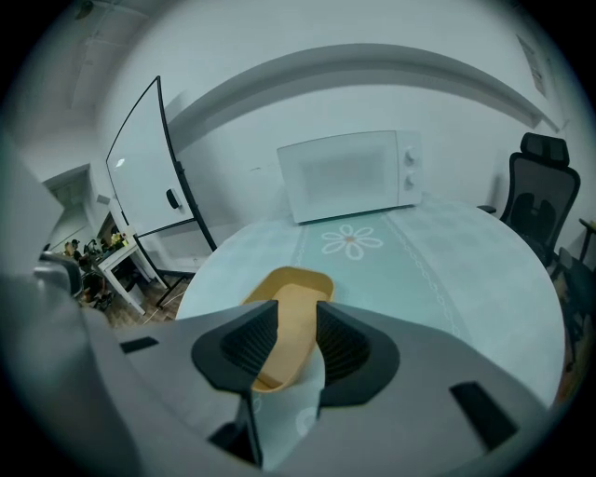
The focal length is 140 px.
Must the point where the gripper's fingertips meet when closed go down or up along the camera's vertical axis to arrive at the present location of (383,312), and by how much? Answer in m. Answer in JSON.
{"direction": "down", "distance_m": 0.055}

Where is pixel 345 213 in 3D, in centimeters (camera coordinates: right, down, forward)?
(15.2, -7.0, 43.6)

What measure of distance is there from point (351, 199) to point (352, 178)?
0.216ft

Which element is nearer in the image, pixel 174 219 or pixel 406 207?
pixel 406 207

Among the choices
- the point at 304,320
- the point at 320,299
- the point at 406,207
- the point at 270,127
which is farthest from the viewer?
the point at 270,127

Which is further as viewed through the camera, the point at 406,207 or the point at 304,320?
the point at 406,207

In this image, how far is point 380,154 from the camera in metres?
0.337

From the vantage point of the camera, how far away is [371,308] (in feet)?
0.574

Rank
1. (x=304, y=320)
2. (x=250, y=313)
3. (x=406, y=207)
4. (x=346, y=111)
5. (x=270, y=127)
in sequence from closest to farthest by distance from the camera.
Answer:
1. (x=250, y=313)
2. (x=304, y=320)
3. (x=406, y=207)
4. (x=346, y=111)
5. (x=270, y=127)

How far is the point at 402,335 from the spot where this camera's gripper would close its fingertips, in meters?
0.081

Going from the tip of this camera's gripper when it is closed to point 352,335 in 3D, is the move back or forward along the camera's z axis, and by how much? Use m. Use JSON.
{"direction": "back", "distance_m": 0.042}

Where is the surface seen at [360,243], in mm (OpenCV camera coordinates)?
(149, 19, 314)

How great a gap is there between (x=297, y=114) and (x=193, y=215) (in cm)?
78.7

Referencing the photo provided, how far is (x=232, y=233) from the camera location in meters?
1.068

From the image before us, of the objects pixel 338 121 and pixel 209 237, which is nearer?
pixel 338 121

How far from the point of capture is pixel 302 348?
5.79 inches

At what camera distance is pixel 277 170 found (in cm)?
77.7

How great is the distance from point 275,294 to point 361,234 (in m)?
0.260

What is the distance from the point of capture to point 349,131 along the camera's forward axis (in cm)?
60.8

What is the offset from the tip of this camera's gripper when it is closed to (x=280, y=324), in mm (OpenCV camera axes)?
(-18, 78, 79)

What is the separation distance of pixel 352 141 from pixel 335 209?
0.206 m

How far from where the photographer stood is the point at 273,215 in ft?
2.138

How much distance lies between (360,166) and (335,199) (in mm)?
124

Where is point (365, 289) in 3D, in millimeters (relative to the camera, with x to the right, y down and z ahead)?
(110, 87, 206)

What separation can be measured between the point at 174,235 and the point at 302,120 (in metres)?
1.577

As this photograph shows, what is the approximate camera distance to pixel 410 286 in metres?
0.182

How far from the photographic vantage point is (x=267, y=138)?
2.277ft
